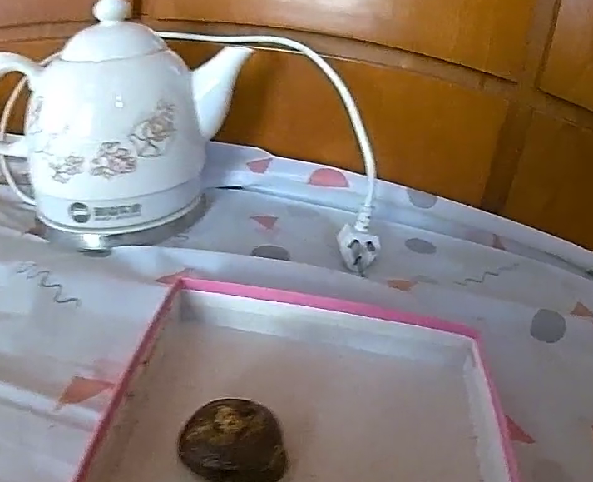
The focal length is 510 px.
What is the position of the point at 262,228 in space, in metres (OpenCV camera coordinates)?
(-0.028, -0.011, 0.430)

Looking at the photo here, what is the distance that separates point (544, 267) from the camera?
449 mm

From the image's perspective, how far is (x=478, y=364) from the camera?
275mm

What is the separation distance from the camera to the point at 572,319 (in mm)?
354

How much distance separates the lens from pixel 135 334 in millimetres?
289

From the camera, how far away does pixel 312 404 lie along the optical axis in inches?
10.14

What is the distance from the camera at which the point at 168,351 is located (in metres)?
0.28

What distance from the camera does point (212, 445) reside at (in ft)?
0.65

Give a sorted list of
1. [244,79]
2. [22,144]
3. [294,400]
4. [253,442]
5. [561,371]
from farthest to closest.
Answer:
[244,79] > [22,144] > [561,371] > [294,400] > [253,442]

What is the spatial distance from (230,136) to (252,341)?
0.28 m

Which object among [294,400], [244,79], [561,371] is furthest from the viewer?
[244,79]

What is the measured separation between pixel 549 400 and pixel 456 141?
0.27 m

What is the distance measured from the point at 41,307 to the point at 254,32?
32.5 cm

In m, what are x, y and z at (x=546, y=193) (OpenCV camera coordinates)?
(0.253, -0.061, 0.480)

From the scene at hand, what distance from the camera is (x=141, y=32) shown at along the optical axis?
364 mm

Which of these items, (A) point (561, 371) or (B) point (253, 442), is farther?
(A) point (561, 371)

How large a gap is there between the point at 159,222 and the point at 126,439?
211 mm

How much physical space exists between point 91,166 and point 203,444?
0.23 m

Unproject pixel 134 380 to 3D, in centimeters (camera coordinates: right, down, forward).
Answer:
(-7.8, 6.5, 23.0)

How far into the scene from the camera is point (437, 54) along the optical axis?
0.45m

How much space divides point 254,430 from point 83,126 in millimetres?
251

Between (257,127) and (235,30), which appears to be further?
(257,127)

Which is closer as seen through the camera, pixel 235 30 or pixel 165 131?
pixel 165 131
